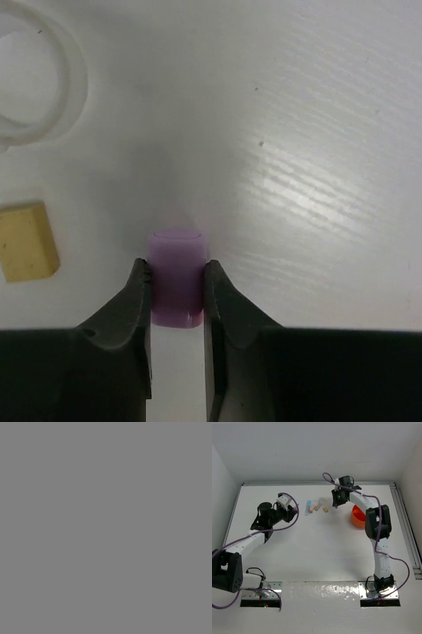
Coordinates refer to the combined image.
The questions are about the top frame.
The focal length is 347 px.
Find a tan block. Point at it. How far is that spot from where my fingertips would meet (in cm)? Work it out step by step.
Where the fingertips would meet: at (180, 267), depth ≈ 14.9 cm
Tan block: at (23, 240), depth ≈ 14.6 cm
Ahead = object depth − fingertip depth = 14.6 − 14.9 = -0.3 cm
Right of the fingertips ≈ -6.7 cm
Down from the fingertips ≈ -1.2 cm
Distance = √(ahead² + right² + down²) = √((-0.3)² + (-6.7)² + (-1.2)²) = 6.8 cm
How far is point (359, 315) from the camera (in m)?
0.161
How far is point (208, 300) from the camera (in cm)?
11.5
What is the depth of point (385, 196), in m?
0.145
